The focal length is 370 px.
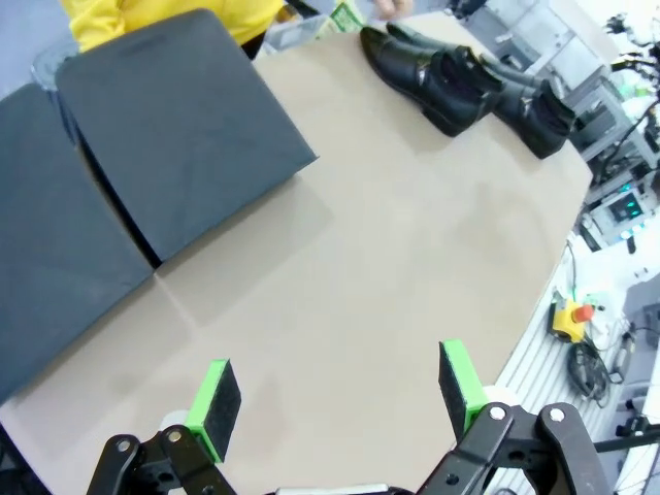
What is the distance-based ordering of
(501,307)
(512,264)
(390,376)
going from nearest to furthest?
(390,376) < (501,307) < (512,264)

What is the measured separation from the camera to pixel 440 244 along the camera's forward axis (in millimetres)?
528

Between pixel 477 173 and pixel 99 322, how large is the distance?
0.613m

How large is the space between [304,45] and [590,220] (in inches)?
104.59

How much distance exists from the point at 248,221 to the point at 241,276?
0.227 feet

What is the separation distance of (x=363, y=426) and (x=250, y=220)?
0.276m

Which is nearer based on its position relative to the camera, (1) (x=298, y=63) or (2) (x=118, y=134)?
(2) (x=118, y=134)

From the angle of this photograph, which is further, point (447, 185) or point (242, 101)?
point (447, 185)

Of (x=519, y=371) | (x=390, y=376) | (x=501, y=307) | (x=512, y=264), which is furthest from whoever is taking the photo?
(x=519, y=371)

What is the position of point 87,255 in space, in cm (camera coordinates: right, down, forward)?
(-22.1, 0.1, 28.7)

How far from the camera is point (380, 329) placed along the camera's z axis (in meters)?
0.448

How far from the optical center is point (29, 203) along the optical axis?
0.852 ft

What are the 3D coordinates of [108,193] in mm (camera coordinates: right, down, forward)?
(-226, -61, 329)

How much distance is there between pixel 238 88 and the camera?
1.272 feet

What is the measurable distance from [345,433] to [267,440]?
89 mm

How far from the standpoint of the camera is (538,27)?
8.519 feet

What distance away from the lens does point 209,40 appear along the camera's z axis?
37.3 cm

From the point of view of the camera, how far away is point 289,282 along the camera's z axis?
16.91 inches

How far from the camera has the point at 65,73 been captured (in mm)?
277

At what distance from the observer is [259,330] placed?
0.397 metres

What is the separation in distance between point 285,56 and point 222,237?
0.340 m

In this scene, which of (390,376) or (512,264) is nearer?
(390,376)

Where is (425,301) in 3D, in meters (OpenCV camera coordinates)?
(0.123, 0.063, 0.486)
